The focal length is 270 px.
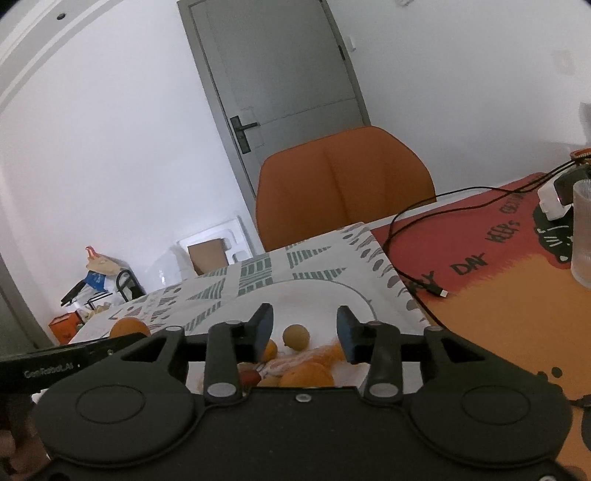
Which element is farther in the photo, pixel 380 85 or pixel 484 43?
pixel 380 85

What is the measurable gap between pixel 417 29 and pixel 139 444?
3.563 ft

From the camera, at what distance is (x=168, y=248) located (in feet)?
5.517

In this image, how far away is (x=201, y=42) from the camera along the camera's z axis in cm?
123.0

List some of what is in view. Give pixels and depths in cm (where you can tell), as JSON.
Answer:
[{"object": "plate", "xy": [325, 292], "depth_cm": 28.1}, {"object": "brown fruit", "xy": [296, 336], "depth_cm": 24.5}, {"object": "red-orange mat", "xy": [498, 266], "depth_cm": 26.6}, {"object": "black cable", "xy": [434, 289]}]

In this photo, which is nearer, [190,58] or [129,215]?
[190,58]

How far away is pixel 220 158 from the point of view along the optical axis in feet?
4.990

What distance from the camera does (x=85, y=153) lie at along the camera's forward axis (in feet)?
4.472

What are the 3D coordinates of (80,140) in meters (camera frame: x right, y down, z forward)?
(-1.527, -0.714, 1.322)

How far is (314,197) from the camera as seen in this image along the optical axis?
708 millimetres

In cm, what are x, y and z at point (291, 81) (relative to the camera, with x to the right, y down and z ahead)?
(-6.9, -93.6, 139.7)

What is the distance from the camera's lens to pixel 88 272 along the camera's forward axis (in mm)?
1649

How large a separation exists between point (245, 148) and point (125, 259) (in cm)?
115.3

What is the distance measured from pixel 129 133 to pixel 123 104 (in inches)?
8.26

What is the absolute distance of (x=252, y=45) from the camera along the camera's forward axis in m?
1.282

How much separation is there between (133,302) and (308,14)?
1724 millimetres

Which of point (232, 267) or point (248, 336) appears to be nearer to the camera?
point (248, 336)

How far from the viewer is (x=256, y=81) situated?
1374 millimetres
